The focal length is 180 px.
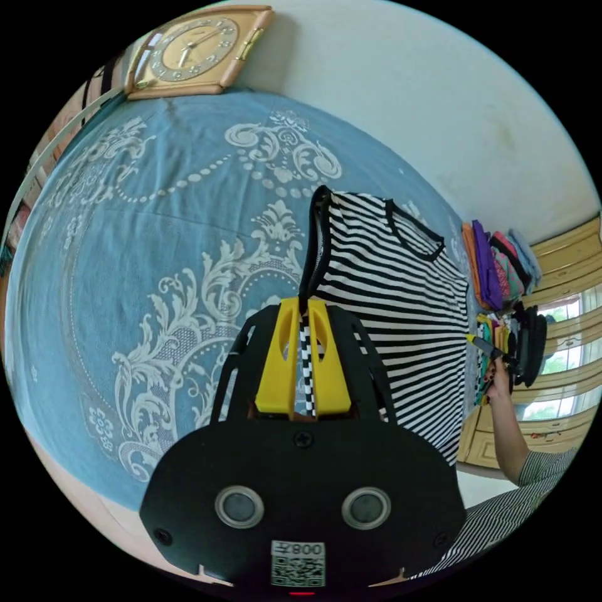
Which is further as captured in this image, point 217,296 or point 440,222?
point 440,222

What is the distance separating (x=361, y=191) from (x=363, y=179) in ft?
0.226

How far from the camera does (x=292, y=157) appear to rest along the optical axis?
341mm

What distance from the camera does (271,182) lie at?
307 mm

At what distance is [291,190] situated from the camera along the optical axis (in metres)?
0.322

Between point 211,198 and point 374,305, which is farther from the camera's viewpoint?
point 374,305

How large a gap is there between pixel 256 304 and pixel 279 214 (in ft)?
0.576

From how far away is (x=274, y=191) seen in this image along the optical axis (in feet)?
1.002

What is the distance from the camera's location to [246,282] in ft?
0.848

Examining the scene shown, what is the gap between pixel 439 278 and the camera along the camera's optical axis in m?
0.516

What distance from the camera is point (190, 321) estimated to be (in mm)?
216

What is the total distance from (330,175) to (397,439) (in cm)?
50.5

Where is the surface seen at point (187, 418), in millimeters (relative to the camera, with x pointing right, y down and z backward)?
(-164, 159, -185)

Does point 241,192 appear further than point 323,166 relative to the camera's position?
No

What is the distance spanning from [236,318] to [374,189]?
1.727ft

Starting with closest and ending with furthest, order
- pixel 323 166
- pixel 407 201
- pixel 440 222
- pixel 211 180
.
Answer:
pixel 211 180, pixel 323 166, pixel 407 201, pixel 440 222

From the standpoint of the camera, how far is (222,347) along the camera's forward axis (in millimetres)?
228

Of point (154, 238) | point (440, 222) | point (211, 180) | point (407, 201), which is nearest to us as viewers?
point (154, 238)

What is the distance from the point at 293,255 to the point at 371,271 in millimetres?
178

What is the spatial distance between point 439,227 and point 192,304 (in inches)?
38.34

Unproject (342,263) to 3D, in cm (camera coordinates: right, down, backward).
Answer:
(7.5, -8.1, -33.3)

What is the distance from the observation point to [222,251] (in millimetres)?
250

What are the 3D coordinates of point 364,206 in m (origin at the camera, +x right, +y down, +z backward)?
(0.152, -0.246, -0.385)
